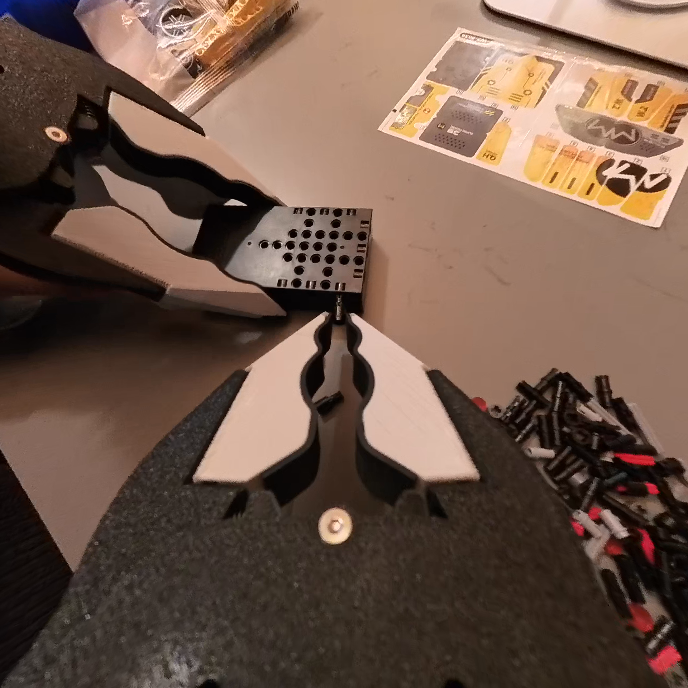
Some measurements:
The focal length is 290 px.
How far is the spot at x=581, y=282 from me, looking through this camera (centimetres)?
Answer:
16.5 cm
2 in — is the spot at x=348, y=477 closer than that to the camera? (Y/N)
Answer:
N
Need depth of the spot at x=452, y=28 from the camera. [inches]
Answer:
9.7 in
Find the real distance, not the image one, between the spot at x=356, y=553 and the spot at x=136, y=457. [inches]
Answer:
6.5 in
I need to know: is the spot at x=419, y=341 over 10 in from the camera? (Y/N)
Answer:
N
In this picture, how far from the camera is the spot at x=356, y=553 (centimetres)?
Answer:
4.9 cm
